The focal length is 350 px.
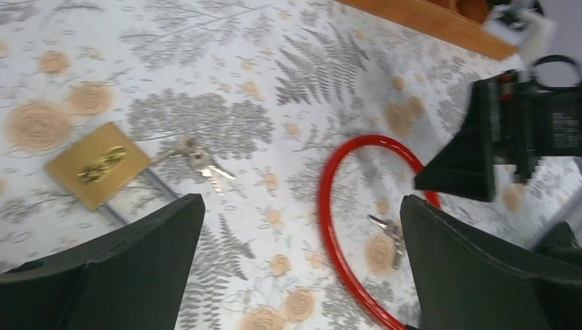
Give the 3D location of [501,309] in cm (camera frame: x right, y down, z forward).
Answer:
(4.5, 3.1, 7.3)

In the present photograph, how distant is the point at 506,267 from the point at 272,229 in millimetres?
262

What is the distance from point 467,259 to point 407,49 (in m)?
0.454

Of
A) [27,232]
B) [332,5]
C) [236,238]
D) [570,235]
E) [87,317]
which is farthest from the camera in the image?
[570,235]

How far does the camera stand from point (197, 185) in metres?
0.307

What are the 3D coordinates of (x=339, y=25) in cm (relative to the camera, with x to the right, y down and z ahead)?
(6.2, -17.7, 43.7)

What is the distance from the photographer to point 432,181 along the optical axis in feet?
1.070

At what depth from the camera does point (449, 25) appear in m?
0.493

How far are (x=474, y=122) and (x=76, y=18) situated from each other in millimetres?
347

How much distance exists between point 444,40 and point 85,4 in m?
0.475

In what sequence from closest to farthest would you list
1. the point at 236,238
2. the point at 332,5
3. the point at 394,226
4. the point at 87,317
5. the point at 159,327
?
1. the point at 87,317
2. the point at 159,327
3. the point at 236,238
4. the point at 394,226
5. the point at 332,5

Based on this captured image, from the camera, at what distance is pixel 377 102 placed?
0.428m

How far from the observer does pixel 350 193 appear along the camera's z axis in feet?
1.223

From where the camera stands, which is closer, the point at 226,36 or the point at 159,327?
the point at 159,327

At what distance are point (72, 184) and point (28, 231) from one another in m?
0.041

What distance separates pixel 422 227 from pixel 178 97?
0.262 m

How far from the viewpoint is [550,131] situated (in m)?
0.271

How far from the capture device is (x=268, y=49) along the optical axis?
378 mm

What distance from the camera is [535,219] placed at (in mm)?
504

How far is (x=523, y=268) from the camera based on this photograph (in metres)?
0.071

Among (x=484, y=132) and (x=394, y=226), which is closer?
(x=484, y=132)

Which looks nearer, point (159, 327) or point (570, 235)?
point (159, 327)

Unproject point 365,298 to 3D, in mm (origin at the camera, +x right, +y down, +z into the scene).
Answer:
(73, 129, 335)
